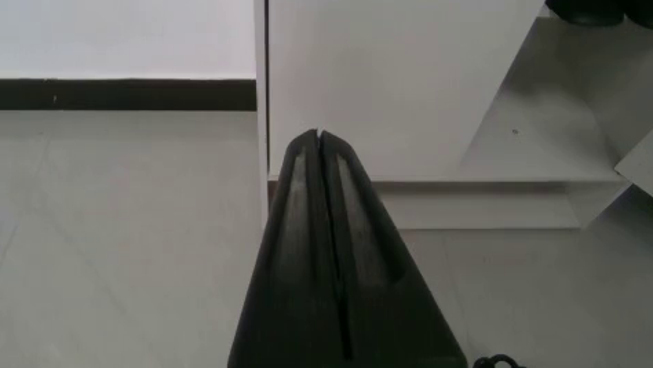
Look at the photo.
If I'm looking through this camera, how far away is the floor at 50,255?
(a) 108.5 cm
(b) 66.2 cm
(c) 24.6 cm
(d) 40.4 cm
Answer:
(b) 66.2 cm
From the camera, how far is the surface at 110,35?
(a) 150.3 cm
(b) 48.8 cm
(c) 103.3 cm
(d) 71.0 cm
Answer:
(d) 71.0 cm
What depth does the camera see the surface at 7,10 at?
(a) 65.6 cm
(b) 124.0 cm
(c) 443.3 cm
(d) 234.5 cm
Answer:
(a) 65.6 cm
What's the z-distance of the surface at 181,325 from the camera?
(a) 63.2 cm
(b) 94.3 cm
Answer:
(a) 63.2 cm
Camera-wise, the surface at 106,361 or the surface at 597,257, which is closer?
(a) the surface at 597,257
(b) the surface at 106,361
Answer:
(b) the surface at 106,361
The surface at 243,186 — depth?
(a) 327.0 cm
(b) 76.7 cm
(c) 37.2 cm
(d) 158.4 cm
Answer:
(b) 76.7 cm
